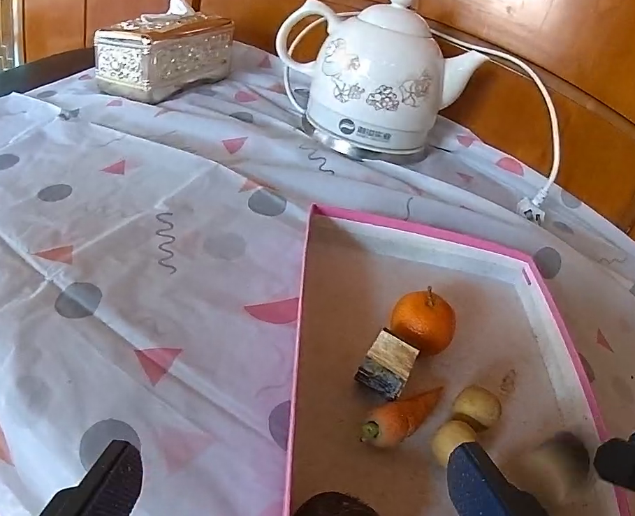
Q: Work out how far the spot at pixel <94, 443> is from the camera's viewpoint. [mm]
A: Approx. 169 mm
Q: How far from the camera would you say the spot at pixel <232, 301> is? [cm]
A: Approx. 26.1 cm
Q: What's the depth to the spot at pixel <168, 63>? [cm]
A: Approx. 48.5 cm
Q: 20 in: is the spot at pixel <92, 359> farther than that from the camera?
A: No
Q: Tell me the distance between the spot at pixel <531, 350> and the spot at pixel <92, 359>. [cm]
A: Approx. 29.0 cm
